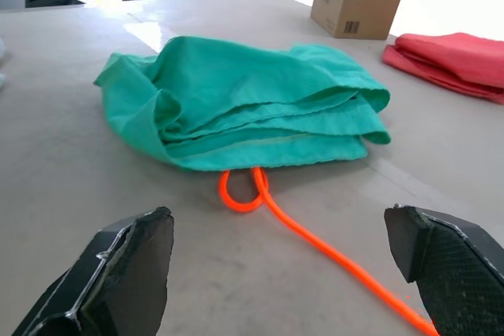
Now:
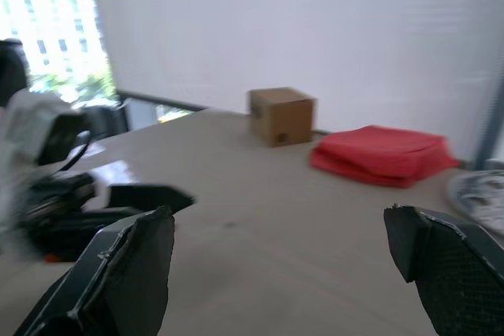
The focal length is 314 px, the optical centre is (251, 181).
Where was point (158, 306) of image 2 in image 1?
on the gripper
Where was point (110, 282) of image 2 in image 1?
on the gripper
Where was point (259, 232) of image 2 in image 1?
hidden
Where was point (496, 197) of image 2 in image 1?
out of view
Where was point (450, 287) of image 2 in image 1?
on the gripper
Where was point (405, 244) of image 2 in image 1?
on the gripper
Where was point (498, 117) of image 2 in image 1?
out of view
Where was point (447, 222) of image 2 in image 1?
on the gripper
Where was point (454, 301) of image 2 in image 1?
on the gripper
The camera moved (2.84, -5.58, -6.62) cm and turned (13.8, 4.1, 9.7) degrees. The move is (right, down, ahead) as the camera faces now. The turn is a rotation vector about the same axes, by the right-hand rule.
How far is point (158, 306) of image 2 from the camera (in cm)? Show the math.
Same point in image 1: it moves with the camera, so can't triangulate
Estimated depth ≈ 8.5 cm
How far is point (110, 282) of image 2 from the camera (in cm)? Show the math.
Same point in image 1: it moves with the camera, so can't triangulate
Estimated depth ≈ 6.2 cm
